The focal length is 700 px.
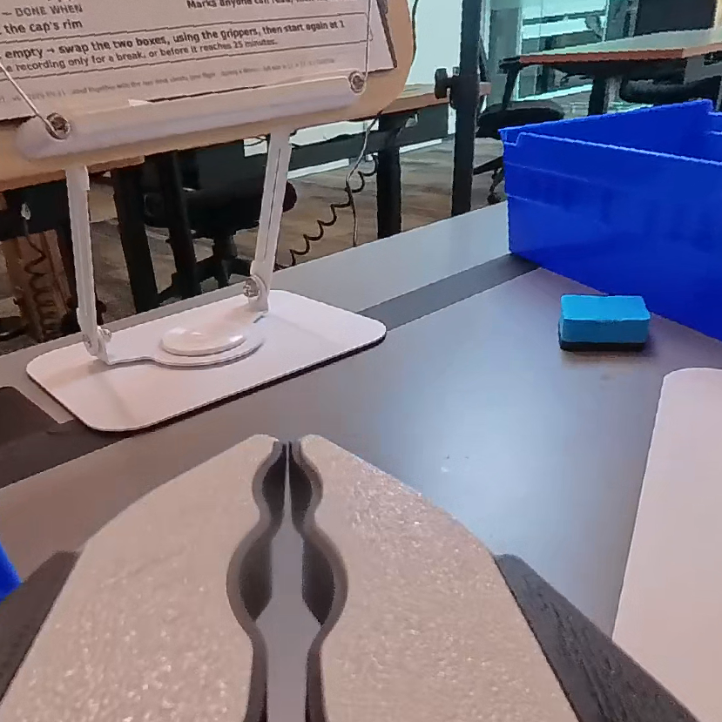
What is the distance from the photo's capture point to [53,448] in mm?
385

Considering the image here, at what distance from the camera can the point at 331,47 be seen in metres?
0.47

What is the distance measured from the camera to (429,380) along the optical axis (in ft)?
1.47

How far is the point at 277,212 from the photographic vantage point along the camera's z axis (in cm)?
52.3

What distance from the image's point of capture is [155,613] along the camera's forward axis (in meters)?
0.08

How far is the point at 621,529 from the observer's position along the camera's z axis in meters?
0.30

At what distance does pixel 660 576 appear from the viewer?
0.27 metres
